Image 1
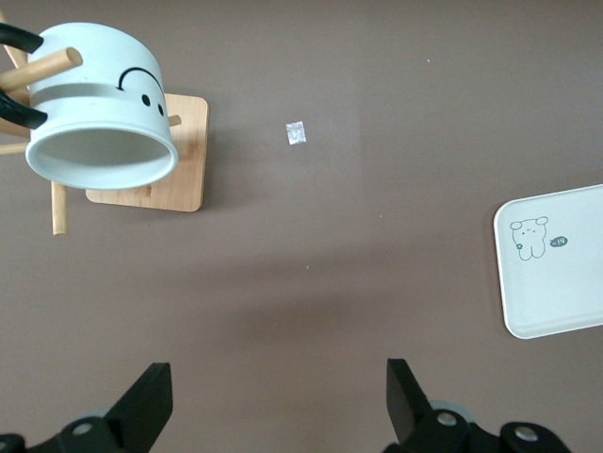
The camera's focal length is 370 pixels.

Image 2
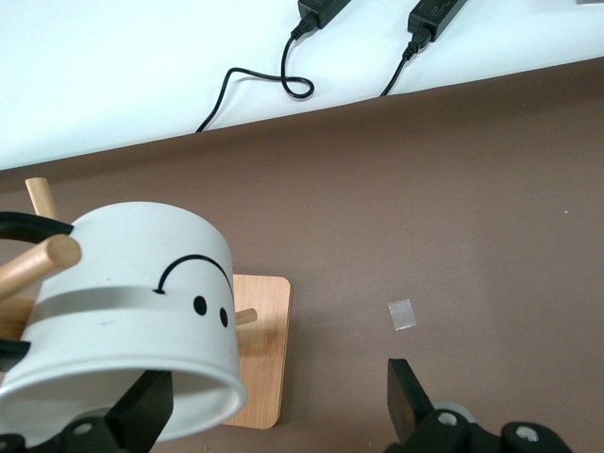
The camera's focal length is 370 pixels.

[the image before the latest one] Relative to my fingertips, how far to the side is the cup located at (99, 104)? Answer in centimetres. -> 12.1 centimetres to the left.
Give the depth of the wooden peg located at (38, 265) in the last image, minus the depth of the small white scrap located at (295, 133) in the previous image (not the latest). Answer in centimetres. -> -42.9 centimetres.
